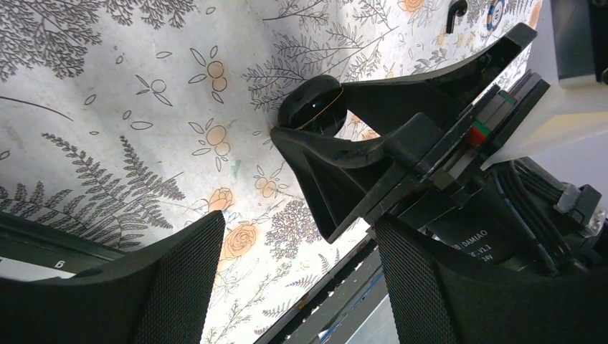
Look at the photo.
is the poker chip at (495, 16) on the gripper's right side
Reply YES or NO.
YES

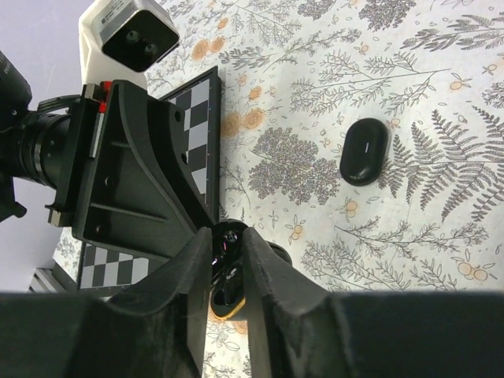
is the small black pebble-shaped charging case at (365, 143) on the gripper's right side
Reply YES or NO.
YES

